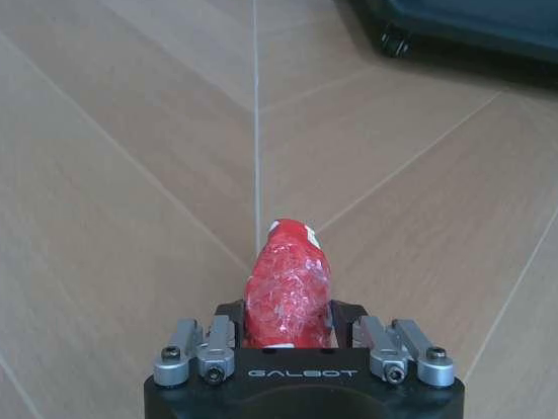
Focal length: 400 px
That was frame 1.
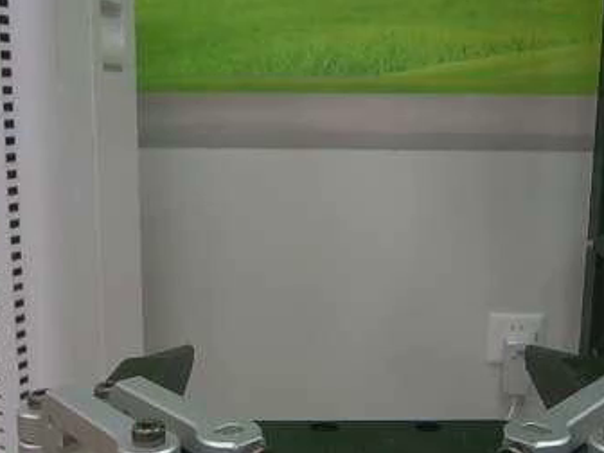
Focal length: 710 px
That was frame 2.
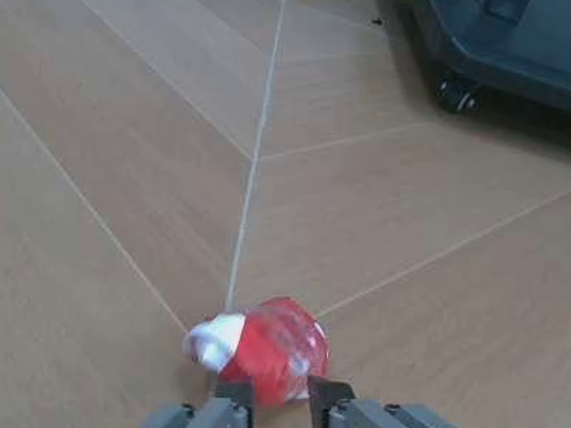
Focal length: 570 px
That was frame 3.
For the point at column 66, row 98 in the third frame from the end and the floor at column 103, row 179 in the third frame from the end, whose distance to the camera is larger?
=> The point at column 66, row 98 in the third frame from the end.
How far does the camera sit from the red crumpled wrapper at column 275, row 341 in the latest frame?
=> Roughly 25.0 centimeters.
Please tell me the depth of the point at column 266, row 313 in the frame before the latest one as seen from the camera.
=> Roughly 113.8 centimeters.
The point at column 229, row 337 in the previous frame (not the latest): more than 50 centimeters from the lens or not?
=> Yes.
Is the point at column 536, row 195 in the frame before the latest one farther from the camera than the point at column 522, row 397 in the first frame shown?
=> Yes.
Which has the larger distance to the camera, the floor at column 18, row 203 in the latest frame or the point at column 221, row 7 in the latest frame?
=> The point at column 221, row 7 in the latest frame.
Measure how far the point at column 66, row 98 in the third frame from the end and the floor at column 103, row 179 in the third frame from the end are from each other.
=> Roughly 10.7 centimeters.
